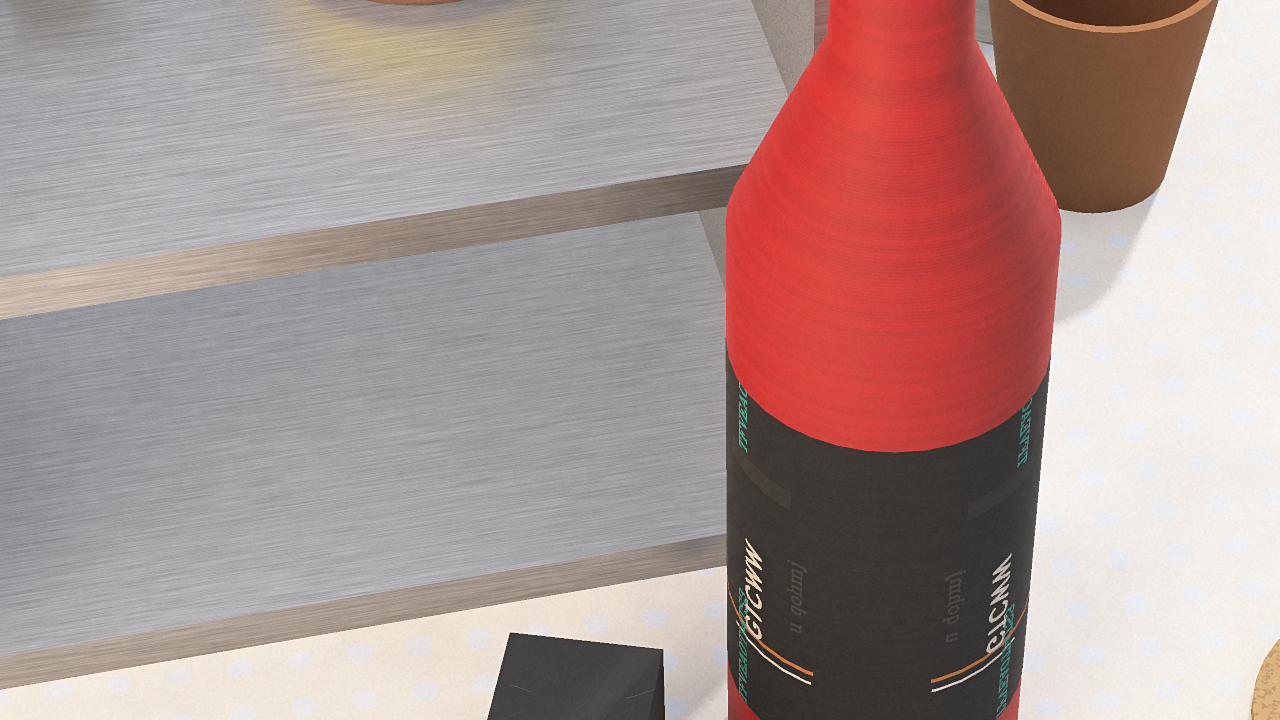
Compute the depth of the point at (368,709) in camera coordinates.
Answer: Around 872 mm
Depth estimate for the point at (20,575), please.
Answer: Around 892 mm
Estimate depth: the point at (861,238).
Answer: Around 696 mm
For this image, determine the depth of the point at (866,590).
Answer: Around 759 mm
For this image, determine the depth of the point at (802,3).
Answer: Around 790 mm
